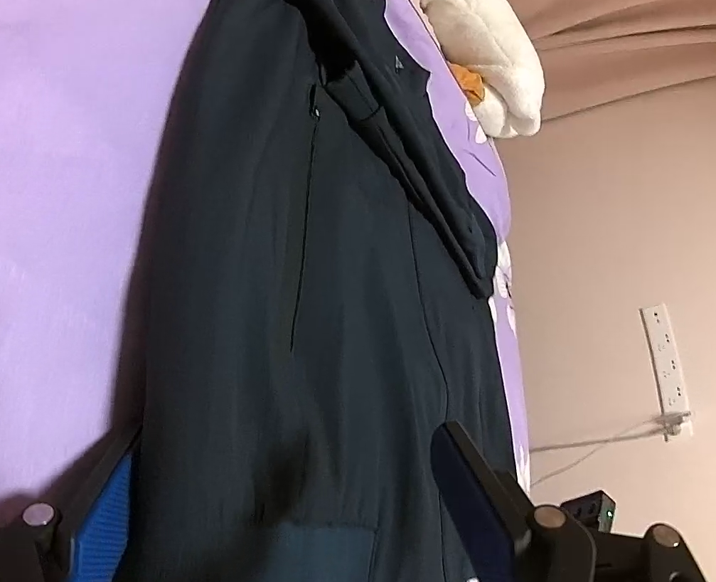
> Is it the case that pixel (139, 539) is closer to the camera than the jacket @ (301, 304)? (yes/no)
Yes.
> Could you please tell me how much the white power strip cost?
Sorry, the photo can't show its price.
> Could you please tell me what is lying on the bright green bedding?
The bedding is actually purple, with dark clothing on it.
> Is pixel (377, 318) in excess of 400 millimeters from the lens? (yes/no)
No.
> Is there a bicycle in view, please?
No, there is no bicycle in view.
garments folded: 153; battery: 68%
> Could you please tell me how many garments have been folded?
153 garments
